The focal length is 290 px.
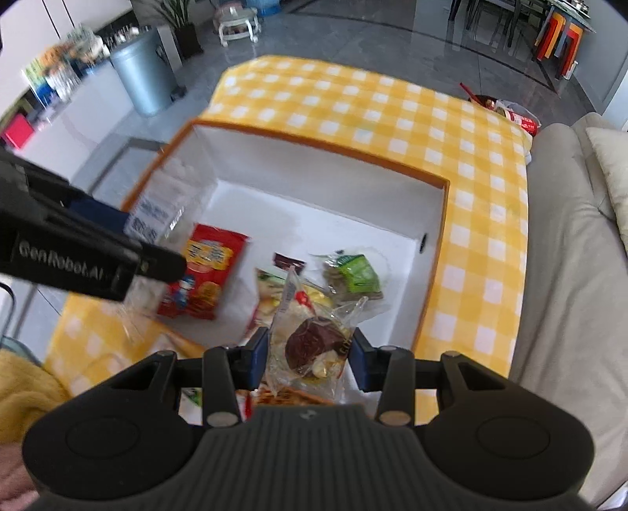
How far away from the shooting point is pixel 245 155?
323mm

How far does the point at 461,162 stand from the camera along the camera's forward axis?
1.298 feet

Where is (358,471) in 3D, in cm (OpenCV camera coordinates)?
(0.9, 3.6, 4.1)

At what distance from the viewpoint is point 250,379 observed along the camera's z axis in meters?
0.099

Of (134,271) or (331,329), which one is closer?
(134,271)

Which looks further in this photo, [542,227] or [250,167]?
[542,227]

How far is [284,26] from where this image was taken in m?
1.515

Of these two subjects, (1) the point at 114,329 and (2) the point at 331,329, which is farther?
(1) the point at 114,329

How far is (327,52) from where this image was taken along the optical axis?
129.5cm

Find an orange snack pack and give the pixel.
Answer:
(290, 395)

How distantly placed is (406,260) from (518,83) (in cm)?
191.9

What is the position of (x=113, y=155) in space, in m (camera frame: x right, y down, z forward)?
(-0.882, -0.495, 1.045)

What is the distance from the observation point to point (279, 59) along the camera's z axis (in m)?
0.542

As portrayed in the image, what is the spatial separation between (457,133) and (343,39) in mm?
1473

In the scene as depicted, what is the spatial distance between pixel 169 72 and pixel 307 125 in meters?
1.117

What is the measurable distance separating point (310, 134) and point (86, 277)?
1.351ft

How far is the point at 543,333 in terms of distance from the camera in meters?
0.382

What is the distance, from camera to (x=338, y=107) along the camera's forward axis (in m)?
0.454
